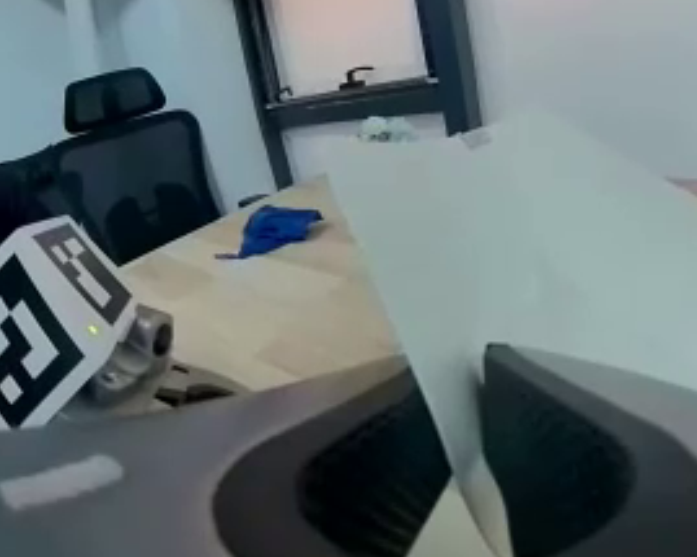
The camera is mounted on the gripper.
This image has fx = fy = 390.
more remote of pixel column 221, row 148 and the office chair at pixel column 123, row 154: pixel column 221, row 148
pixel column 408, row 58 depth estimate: 3.4 feet
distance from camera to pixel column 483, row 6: 2.6 feet
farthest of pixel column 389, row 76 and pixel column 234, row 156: pixel column 234, row 156
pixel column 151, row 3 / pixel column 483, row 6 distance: 4.4 feet
